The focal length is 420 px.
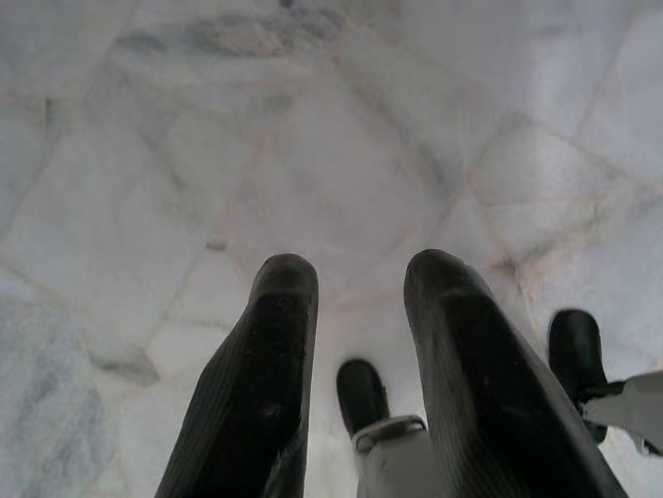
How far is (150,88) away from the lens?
0.696 metres

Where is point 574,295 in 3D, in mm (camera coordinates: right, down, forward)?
(363, 70, 640)

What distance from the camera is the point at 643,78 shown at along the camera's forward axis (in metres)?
0.662

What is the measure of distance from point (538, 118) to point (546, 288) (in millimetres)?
266

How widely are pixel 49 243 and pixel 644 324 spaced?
0.944m

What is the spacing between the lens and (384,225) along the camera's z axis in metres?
0.659

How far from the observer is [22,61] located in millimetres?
747

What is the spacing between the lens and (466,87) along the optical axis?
2.191ft

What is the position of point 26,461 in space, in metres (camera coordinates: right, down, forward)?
(-0.491, 0.336, 0.668)

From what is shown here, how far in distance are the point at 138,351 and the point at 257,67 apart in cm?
49.3

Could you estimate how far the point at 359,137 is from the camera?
0.669 m

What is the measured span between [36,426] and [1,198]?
37.7cm

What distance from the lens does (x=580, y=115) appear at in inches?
26.01

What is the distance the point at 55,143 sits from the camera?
704 millimetres

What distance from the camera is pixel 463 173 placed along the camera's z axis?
25.93 inches

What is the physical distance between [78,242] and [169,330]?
0.690ft

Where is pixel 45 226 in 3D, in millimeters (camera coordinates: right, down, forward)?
(-478, -37, 689)

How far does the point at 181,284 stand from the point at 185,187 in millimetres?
156
